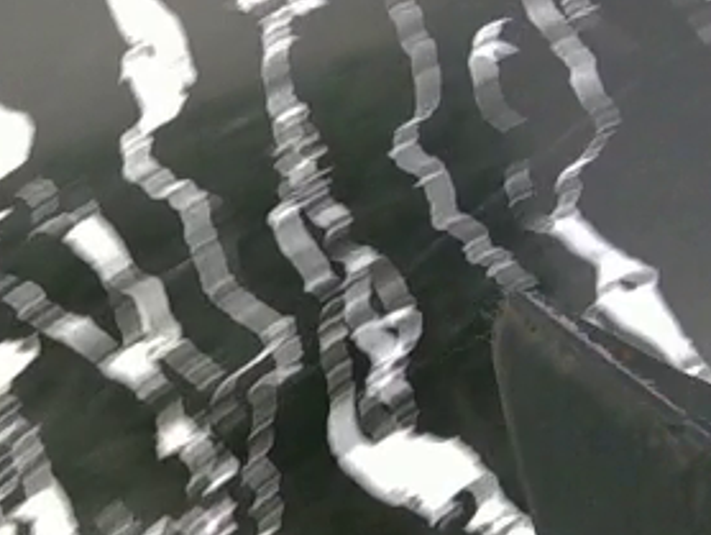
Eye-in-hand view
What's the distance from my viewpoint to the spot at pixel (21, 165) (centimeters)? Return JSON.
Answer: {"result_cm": 25.0}
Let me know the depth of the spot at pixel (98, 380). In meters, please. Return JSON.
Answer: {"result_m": 0.239}
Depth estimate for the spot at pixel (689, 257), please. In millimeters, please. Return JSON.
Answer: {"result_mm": 241}
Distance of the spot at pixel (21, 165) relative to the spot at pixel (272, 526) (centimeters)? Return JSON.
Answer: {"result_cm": 10.9}
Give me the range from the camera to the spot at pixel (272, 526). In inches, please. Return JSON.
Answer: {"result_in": 9.1}
